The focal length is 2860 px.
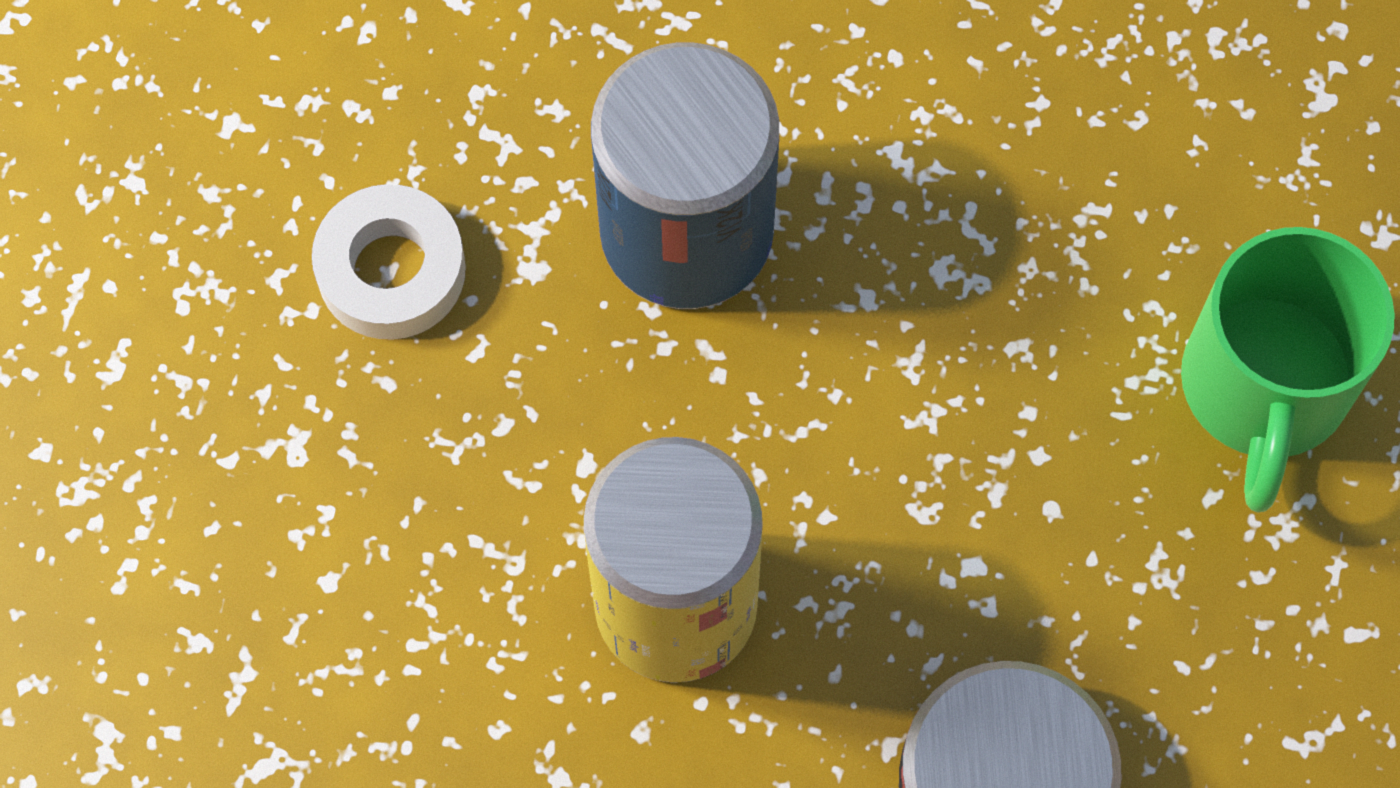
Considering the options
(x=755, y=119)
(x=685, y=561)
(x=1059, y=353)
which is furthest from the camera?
(x=1059, y=353)

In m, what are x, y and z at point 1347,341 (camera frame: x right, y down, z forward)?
(0.269, -0.022, 1.190)

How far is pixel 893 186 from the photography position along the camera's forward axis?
48.41 inches

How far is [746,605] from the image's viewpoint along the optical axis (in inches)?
43.24

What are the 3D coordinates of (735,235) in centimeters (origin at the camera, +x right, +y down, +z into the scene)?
(1.4, -6.3, 114.6)

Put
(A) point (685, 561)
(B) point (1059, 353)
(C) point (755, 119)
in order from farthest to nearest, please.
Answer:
(B) point (1059, 353) → (C) point (755, 119) → (A) point (685, 561)

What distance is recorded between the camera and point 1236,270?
45.51 inches

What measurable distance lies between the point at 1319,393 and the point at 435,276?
364 mm

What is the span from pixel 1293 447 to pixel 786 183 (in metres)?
0.241

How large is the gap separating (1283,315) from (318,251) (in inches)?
15.99

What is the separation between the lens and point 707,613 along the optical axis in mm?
1062

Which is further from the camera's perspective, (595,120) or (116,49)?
(116,49)

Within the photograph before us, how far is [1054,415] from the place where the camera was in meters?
1.195

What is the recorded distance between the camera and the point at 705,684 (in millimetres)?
1157

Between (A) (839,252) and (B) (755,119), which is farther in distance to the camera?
(A) (839,252)

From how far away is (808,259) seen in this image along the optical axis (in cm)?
121.8

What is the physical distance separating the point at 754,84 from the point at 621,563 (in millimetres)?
205

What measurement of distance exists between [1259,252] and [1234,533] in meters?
0.117

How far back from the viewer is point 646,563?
41.22 inches

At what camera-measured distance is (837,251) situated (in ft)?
4.001

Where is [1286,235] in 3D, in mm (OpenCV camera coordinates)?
(234, -63, 1141)

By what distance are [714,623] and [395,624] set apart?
155 mm

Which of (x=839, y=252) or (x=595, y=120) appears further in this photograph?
(x=839, y=252)
